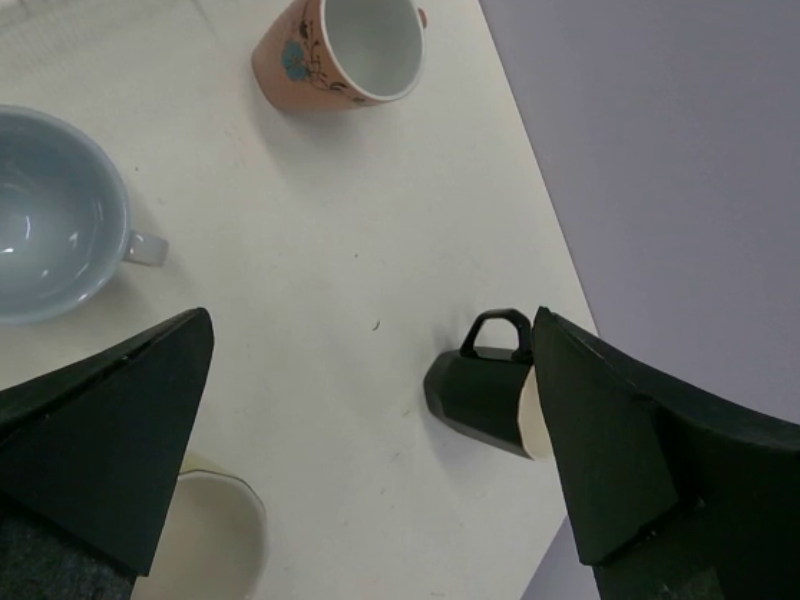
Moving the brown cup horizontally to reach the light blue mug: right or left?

left

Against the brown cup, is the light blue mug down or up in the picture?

down

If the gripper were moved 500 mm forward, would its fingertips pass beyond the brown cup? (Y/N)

Y

